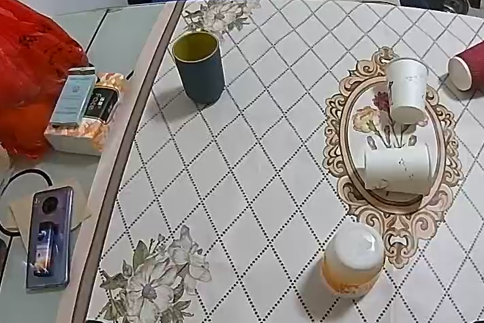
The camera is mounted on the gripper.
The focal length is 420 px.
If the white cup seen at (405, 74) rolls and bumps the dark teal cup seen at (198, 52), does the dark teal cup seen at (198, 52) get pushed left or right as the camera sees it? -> Left.
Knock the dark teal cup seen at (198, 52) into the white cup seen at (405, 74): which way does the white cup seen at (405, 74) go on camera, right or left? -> Right.
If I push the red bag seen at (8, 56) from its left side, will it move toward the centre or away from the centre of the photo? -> Toward the centre.
